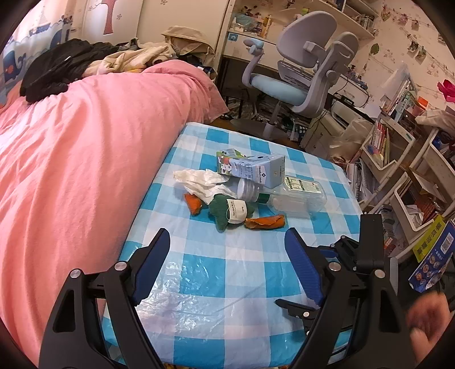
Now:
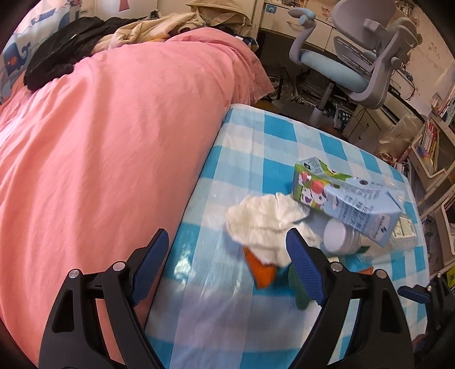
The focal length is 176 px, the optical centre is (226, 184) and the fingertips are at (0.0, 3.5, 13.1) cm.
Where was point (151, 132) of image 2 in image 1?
[137, 136]
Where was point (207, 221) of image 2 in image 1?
[165, 182]
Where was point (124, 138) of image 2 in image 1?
[122, 139]
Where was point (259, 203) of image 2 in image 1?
[193, 172]
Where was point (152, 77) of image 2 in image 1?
[135, 104]
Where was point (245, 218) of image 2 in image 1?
[183, 175]
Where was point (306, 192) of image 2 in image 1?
[222, 166]
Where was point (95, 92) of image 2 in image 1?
[99, 111]
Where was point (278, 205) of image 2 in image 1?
[206, 174]
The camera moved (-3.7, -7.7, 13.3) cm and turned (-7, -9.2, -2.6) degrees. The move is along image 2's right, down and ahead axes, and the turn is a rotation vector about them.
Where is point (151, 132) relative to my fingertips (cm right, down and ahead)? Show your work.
Same point in image 1: (137, 136)
Lens distortion: too large to triangulate
Depth ≈ 16.0 cm
Right of the camera ≈ -7.6 cm
Down from the camera ≈ -5.3 cm
From the fingertips = (right, down, depth) - fingertips = (-7.6, -5.3, 16.0) - (0.0, 3.5, 13.1) = (-7.6, -8.8, 2.9) cm
Between the fingers? no
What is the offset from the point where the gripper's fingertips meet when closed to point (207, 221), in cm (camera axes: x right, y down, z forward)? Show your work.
Same point in image 1: (165, 182)
Lens distortion: small
Corrected for the turn = (165, 182) rotated by (7, 9.2, 2.6) degrees = (195, 159)
Disparity in y = 159 - 221 = -62 px
Pixels from centre = 159 - 184 = -25 px
Depth = (focal length · move down - pixels from centre · move ahead) / disparity = (176 · (-7.7) - (-25) · 13.3) / (-62) = (-1355.2 - (-332.5)) / (-62) = -1022.7 / (-62) = 16.5 cm
Right of the camera = (x - centre x) · depth / focal length = (207 - 226) · 16.5 / 176 = -1.8 cm
Down from the camera = (y - centre y) · depth / focal length = (221 - 184) · 16.5 / 176 = 3.5 cm
From the fingertips = (right, down, depth) - fingertips = (-1.8, 3.5, 16.5) - (0.0, 3.5, 13.1) = (-1.8, 0.0, 3.4) cm
Between the fingers? no
